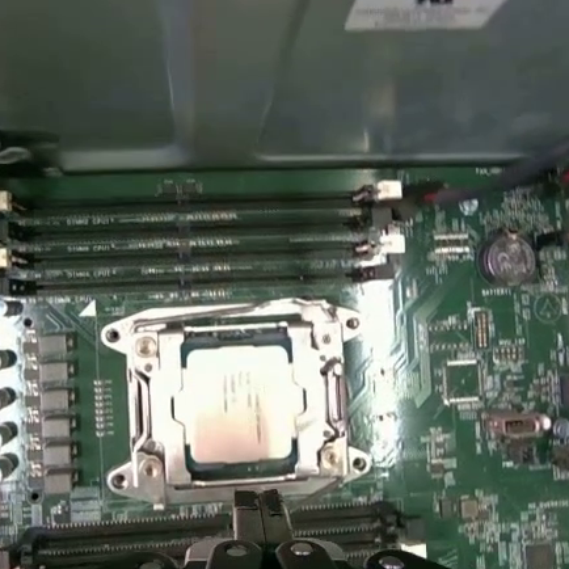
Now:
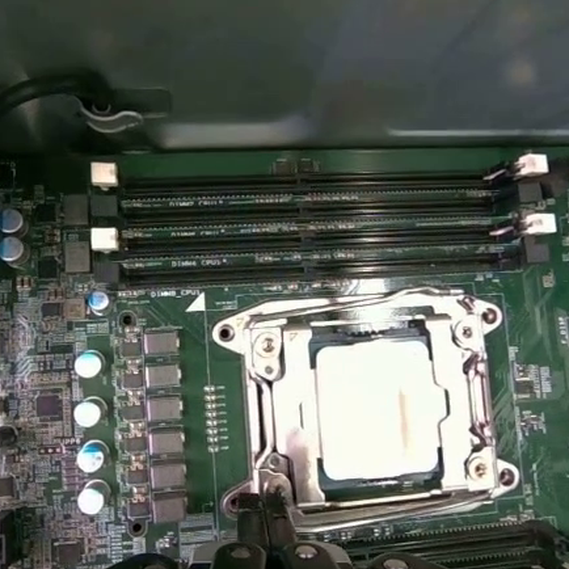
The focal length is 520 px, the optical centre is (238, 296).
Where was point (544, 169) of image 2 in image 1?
[398, 195]
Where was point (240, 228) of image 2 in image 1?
[128, 244]
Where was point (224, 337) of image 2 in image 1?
[111, 339]
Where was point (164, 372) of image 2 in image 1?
[55, 369]
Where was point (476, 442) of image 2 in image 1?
[331, 434]
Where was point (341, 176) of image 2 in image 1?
[221, 197]
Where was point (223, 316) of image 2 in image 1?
[110, 321]
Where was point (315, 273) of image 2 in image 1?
[194, 283]
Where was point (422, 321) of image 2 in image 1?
[285, 328]
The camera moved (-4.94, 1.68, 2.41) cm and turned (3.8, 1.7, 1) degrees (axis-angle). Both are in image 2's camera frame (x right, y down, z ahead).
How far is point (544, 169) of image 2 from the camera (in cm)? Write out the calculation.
Same point in image 1: (398, 195)
Lens distortion: small
Corrected for the turn = (398, 195) rotated by (-3.8, -1.7, -1) degrees = (378, 229)
Disparity in x = 378 - 544 = -166 px
Pixels from centre = 378 - 238 = 140 px
Depth = (focal length × move right - pixels from centre × move ahead) / disparity = (520 × (-4.94) - 140 × 2.41) / (-166) = (-2568.8 - 337.4) / (-166) = -2906.2 / (-166) = 17.5 cm
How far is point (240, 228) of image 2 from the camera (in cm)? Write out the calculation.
Same point in image 1: (128, 244)
Lens distortion: small
Corrected for the turn = (128, 244) rotated by (-3.8, -1.7, -1) degrees = (112, 280)
Disparity in x = 112 - 240 = -128 px
Pixels from centre = 112 - 238 = -126 px
Depth = (focal length × move right - pixels from centre × move ahead) / disparity = (520 × (-4.94) - (-126) × 2.41) / (-128) = (-2568.8 - (-303.66)) / (-128) = -2265.14 / (-128) = 17.7 cm
